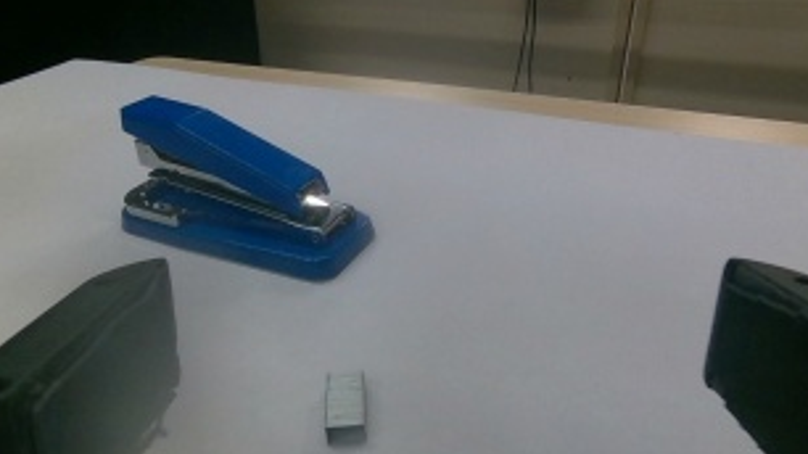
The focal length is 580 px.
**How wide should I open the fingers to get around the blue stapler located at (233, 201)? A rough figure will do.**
That'd be about 6 cm.

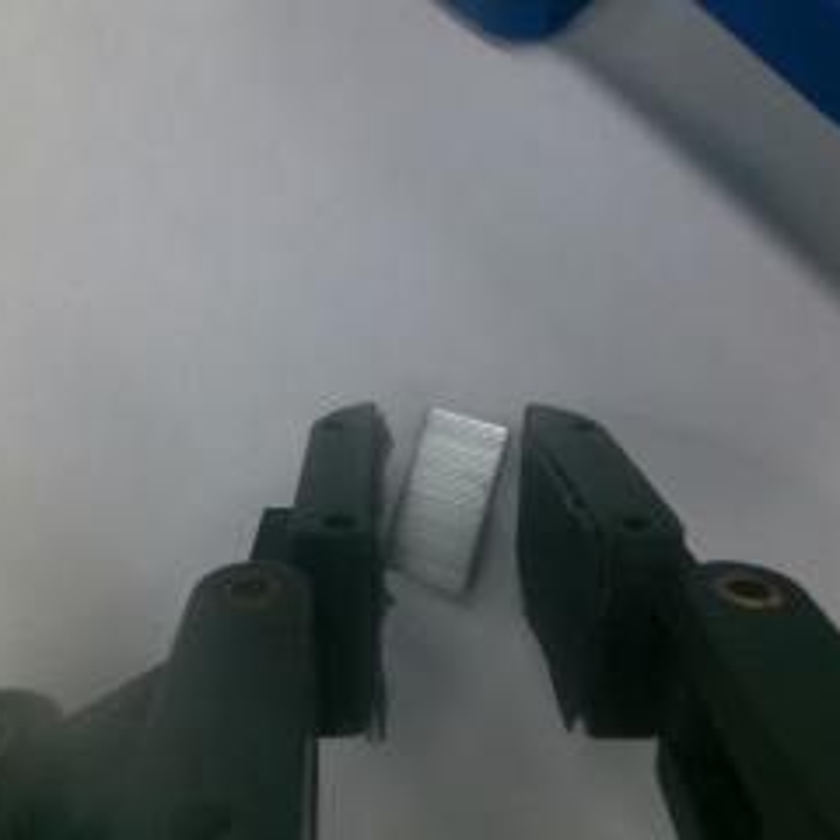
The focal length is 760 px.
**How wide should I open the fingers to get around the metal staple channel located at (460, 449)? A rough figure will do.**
That'd be about 1 cm.

